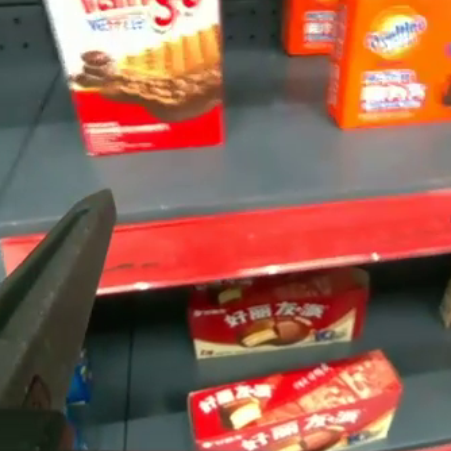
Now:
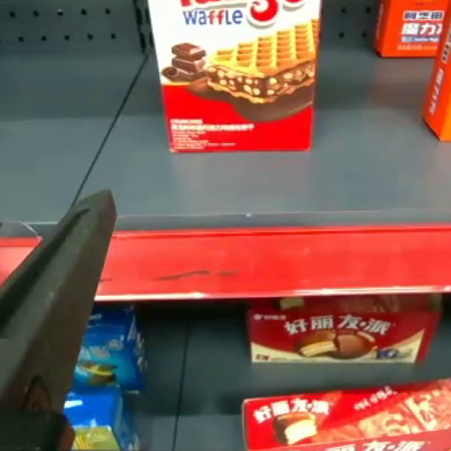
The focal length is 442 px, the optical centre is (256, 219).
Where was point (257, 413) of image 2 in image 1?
[202, 404]
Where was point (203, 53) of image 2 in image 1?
[109, 59]
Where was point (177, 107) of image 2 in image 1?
[91, 112]
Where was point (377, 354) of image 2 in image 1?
[315, 336]
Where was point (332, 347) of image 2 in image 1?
[273, 335]
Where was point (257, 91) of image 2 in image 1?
[167, 92]
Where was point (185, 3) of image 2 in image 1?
[87, 11]
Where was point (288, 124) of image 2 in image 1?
[200, 122]
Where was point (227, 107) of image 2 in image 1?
[140, 109]
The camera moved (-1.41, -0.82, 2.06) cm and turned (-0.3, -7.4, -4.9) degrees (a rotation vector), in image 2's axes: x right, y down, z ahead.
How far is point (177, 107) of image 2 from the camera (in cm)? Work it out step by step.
Same point in image 1: (91, 112)
Lens distortion: small
Without the rotation = (91, 112) rotated by (0.3, 7.4, 4.9) degrees = (162, 103)
Shift in x = 162 - 177 = -15 px
Pixels from centre = 162 - 256 = -94 px
Depth = (focal length * move right - pixels from centre * move ahead) / shift = (442 * (-1.41) - (-94) * 2.06) / (-15) = (-623.22 - (-193.64)) / (-15) = -429.58 / (-15) = 28.6 cm
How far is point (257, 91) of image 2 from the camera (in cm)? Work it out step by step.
Same point in image 1: (167, 92)
Lens distortion: small
Without the rotation = (167, 92) rotated by (0.3, 7.4, 4.9) degrees = (236, 87)
Shift in x = 236 - 257 = -21 px
Pixels from centre = 236 - 256 = -20 px
Depth = (focal length * move right - pixels from centre * move ahead) / shift = (442 * (-1.41) - (-20) * 2.06) / (-21) = (-623.22 - (-41.2)) / (-21) = -582.02 / (-21) = 27.7 cm
